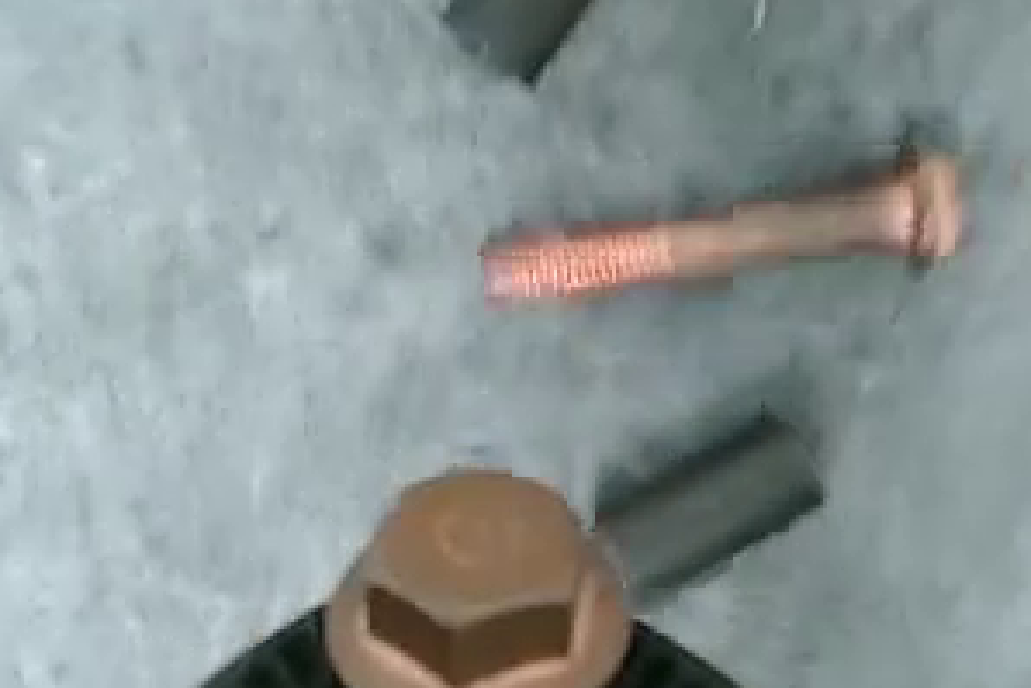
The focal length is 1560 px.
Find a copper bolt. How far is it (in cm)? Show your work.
Position in the image: (908, 212)
Edge pixels: (486, 253), (964, 202)
Size in the image = sqrt((964 - 486)**2 + (253 - 202)**2) = 481 px
Real size ~ 7.2 cm
Distance from the camera = focal length * real size / size in the image = 1560 * 7.2 / 481 = 23.4 cm
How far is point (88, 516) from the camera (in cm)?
25.2
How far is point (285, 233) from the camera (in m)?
0.25
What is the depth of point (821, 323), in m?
0.25
